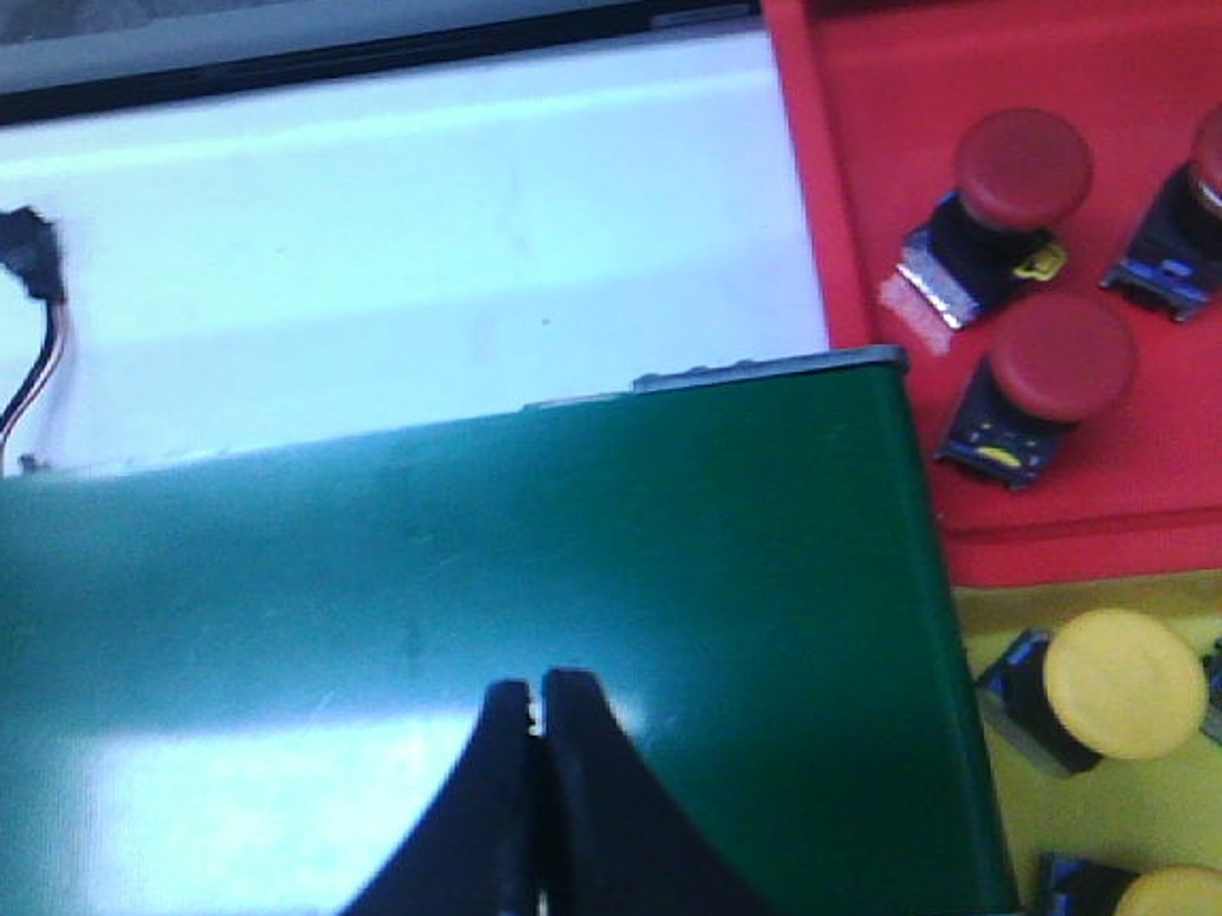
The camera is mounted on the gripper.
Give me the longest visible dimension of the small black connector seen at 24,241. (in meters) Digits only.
0.038

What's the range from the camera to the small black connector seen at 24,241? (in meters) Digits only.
0.407

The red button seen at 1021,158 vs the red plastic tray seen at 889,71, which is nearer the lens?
red button

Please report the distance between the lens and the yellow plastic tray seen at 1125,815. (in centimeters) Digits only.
32.2

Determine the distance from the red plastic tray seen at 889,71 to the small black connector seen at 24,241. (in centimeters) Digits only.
33.8

